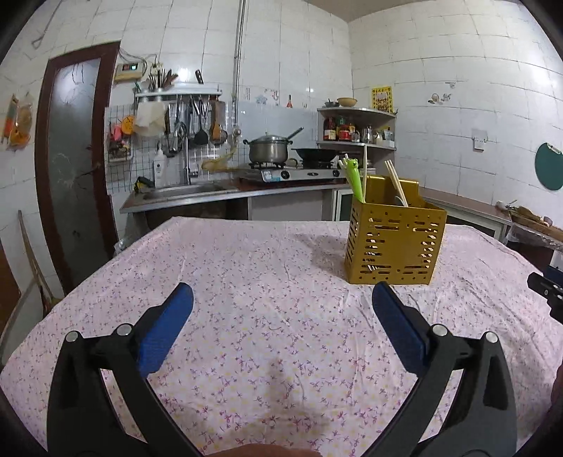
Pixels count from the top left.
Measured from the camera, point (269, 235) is 496 mm away.
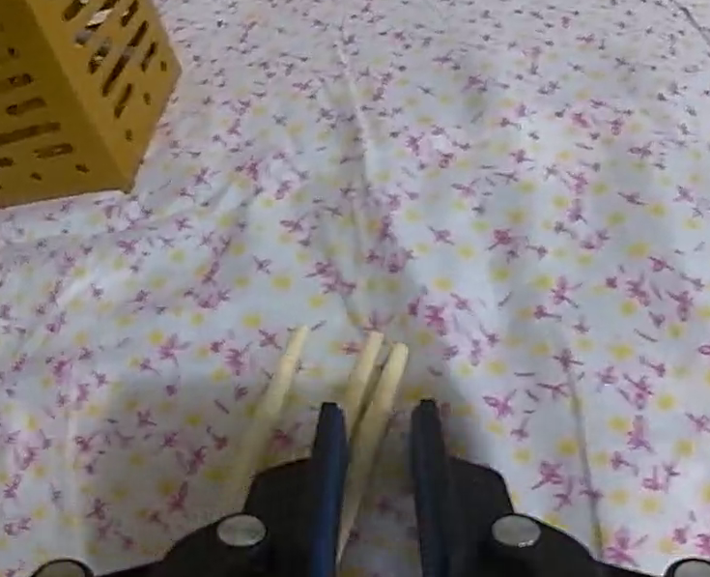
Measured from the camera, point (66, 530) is 134 mm away.
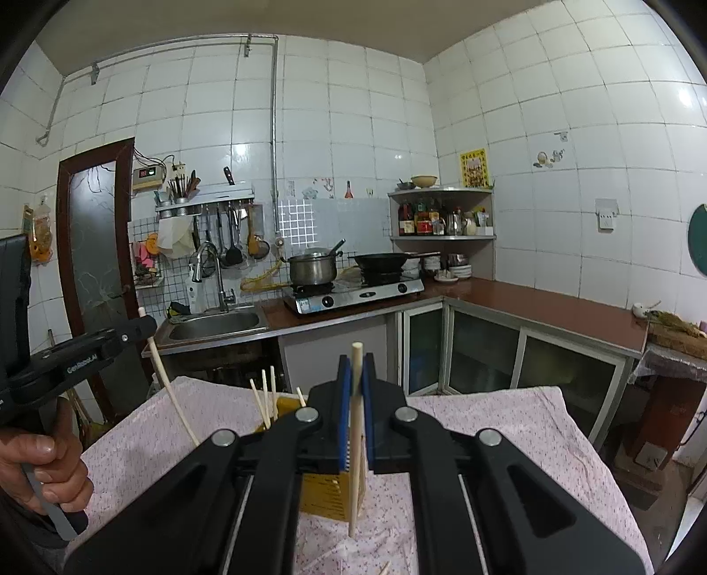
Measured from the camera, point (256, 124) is 1401 mm away.
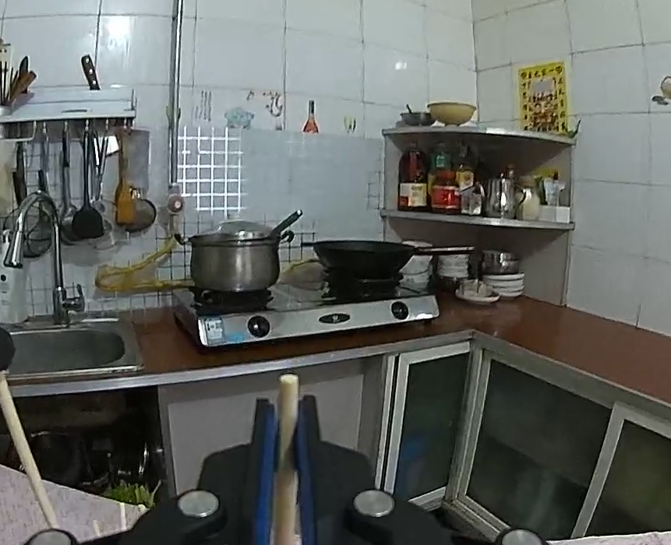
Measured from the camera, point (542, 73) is 1713 mm away.
